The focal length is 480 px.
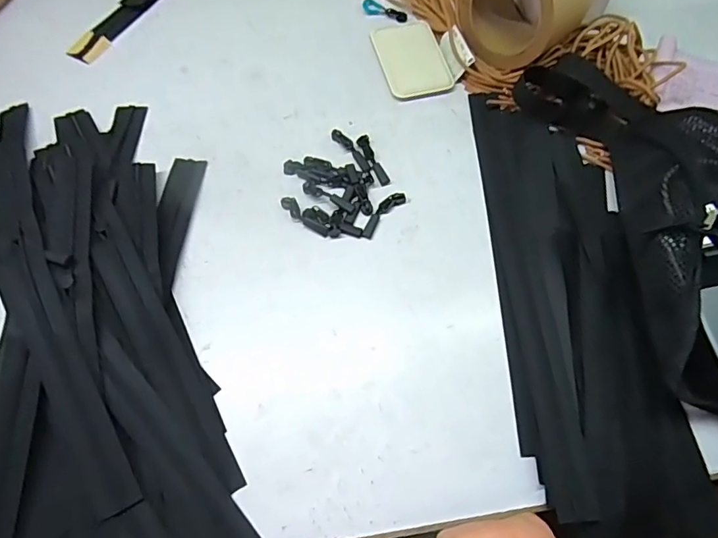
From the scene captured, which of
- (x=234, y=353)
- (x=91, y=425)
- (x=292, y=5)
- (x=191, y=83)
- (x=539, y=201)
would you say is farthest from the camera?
(x=292, y=5)

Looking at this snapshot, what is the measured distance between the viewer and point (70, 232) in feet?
1.278

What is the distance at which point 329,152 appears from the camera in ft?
1.539

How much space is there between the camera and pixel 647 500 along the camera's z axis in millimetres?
338

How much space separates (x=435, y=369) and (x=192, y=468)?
0.196m

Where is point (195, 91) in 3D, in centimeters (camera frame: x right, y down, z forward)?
(-17.0, -18.3, 50.7)

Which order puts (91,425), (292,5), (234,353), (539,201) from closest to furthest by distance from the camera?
1. (91,425)
2. (234,353)
3. (539,201)
4. (292,5)

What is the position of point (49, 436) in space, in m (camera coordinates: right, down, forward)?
(-0.215, 0.117, 0.334)

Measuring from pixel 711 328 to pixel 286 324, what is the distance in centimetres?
32.3

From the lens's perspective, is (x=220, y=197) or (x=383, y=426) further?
(x=220, y=197)

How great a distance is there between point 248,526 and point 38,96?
465 millimetres

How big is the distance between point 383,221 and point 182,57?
0.294 m

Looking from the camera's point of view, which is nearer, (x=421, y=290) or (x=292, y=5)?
(x=421, y=290)

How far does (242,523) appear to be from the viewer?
1.086ft

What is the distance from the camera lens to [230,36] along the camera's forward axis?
0.548m

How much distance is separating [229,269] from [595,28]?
44.5 cm

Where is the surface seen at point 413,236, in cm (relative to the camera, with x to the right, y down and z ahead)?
(5.0, -3.0, 43.8)

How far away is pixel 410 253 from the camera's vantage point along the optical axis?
0.429 meters

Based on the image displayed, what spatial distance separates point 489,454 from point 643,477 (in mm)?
110

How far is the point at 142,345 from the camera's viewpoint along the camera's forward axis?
0.368 meters

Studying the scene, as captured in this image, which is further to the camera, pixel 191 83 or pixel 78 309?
pixel 191 83

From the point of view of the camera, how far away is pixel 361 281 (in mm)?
416

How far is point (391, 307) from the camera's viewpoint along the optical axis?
407 millimetres
